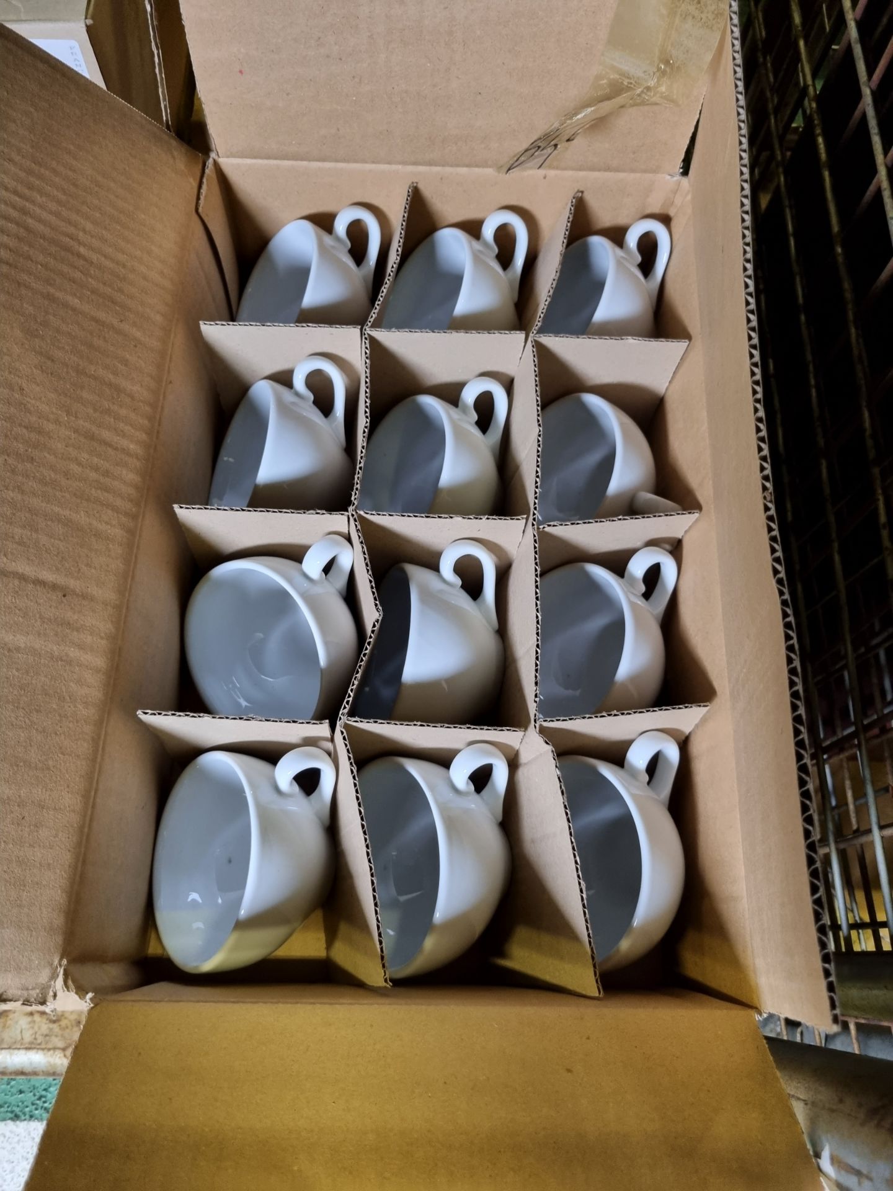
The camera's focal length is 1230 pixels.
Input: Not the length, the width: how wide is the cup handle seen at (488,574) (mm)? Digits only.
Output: 23
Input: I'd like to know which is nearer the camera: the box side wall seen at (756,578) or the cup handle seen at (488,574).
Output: box side wall
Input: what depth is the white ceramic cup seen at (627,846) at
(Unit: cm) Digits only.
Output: 55.2
